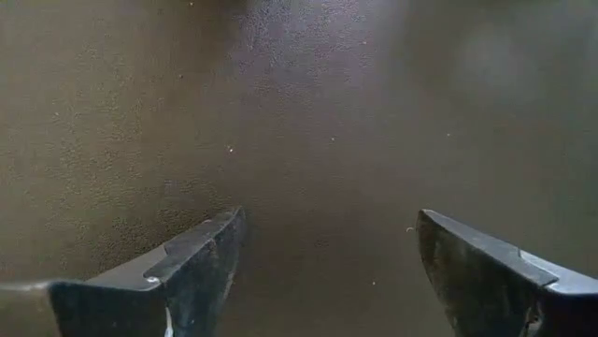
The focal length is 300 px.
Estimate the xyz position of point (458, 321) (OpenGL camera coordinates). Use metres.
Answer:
(0.043, -0.041, -0.083)

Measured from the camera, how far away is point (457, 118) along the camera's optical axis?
5.18 inches

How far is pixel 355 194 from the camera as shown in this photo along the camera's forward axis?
4.41 inches

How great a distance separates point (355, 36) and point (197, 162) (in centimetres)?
7.8

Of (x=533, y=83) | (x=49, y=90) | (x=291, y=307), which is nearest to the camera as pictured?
(x=49, y=90)

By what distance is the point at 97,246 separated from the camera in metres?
0.085

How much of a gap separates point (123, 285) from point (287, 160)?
62 millimetres

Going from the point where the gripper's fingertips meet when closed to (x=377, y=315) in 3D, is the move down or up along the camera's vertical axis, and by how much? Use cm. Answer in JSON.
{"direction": "down", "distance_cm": 3.4}

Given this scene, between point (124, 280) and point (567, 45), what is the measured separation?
239mm

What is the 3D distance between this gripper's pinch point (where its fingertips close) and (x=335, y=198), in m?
0.010

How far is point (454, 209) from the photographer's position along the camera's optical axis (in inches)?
4.98

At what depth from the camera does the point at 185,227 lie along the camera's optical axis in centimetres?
9.4

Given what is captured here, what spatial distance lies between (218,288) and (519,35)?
18.9cm

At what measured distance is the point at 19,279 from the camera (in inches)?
3.06

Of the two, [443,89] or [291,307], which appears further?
[443,89]

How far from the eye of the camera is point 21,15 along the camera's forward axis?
0.081 meters

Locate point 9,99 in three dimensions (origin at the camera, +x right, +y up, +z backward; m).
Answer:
(-0.077, 0.019, -0.079)

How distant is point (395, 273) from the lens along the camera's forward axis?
0.114 meters

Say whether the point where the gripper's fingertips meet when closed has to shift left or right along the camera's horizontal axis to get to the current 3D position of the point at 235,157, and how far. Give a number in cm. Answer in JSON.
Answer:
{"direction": "left", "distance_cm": 3.2}

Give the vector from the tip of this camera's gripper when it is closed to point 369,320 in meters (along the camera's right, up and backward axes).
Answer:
(0.015, -0.036, -0.001)

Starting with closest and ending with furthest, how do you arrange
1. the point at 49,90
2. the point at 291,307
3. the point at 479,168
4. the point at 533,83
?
the point at 49,90 < the point at 291,307 < the point at 479,168 < the point at 533,83

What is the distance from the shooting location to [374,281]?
0.367 feet

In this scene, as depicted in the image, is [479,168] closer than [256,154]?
No

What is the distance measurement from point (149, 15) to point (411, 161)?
10.5 cm

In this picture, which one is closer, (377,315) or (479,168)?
(377,315)

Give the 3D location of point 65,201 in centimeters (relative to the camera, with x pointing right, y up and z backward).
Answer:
(-6.5, -0.8, -8.2)

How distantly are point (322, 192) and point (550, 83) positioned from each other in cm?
15.1
